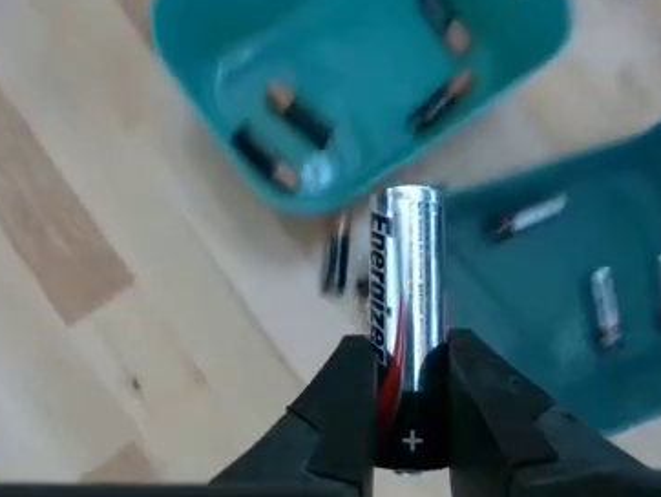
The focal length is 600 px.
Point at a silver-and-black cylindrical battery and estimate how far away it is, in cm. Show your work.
Pixel: (408, 307)
Edges: (403, 186), (412, 469)
Apparent size = sqrt((412 - 403)^2 + (469 - 186)^2) = 283 px
Real size ≈ 4.7 cm
Distance from the camera = focal length * real size / apparent size = 600 * 4.7 / 283 = 10.0 cm
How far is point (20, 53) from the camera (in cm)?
36.3
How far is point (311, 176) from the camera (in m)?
0.37
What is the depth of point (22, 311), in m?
0.34
